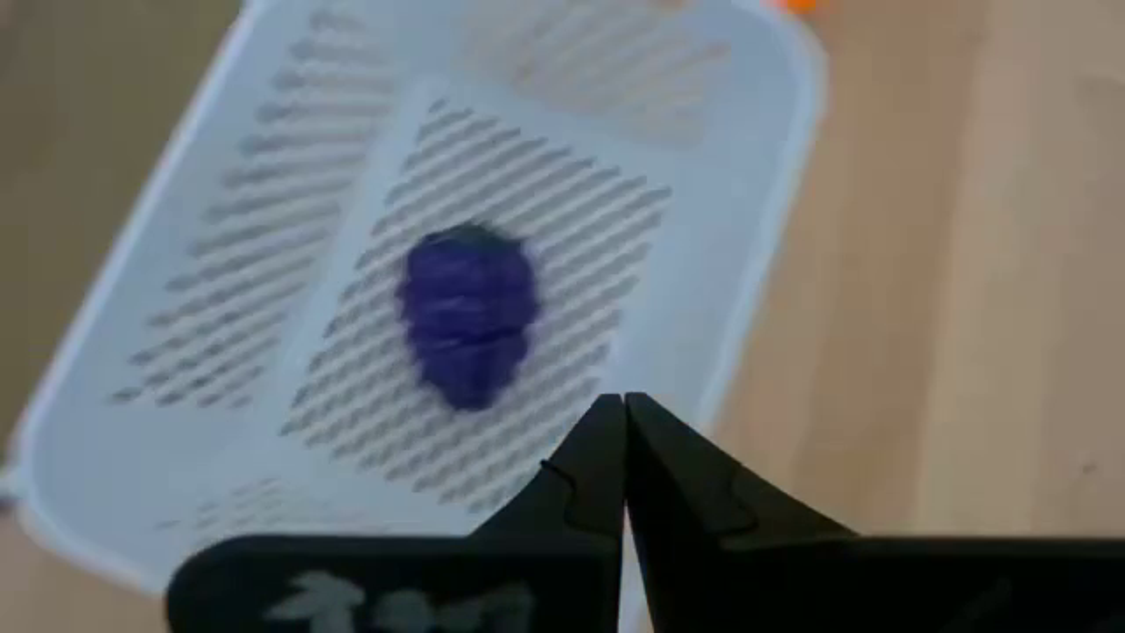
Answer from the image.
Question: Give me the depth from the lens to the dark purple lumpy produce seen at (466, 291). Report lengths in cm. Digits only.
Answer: 17.4

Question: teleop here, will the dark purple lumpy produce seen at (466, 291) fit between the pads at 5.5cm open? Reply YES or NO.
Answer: YES

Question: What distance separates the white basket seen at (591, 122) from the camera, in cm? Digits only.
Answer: 23.2

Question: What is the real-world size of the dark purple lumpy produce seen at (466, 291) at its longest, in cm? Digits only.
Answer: 6.1

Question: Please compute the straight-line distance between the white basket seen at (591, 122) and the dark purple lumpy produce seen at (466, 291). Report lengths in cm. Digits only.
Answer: 10.1

